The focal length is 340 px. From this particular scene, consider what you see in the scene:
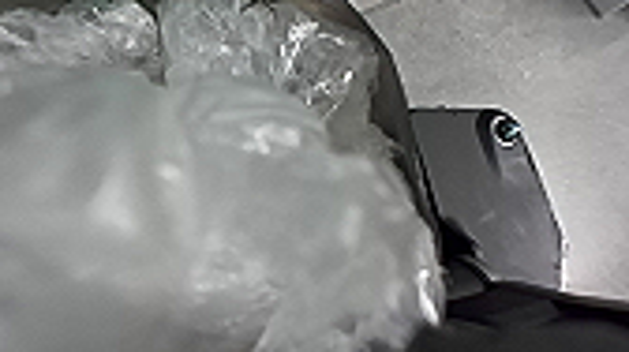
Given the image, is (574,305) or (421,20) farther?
(421,20)

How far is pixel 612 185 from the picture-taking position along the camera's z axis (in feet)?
3.54

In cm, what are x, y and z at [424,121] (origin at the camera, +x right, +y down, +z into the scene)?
(18.5, -9.1, 56.7)

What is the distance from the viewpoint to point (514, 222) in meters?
0.56

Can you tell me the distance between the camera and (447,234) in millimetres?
511

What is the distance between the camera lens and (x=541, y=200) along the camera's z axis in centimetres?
58.7

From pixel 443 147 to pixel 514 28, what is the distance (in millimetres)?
840

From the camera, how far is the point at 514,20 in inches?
44.25

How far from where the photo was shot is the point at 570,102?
1125 millimetres

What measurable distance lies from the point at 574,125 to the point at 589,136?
0.225 feet

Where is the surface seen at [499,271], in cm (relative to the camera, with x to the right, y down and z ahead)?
(28.6, 14.7, 52.4)

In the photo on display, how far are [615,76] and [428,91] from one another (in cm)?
82.2

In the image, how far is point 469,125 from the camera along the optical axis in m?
0.59

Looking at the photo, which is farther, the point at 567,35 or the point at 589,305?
the point at 567,35

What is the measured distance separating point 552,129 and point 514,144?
0.62 m

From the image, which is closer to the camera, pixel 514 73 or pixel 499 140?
pixel 499 140

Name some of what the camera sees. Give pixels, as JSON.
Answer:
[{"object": "trash bag", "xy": [237, 204]}]

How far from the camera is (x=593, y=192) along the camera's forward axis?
105.7 centimetres
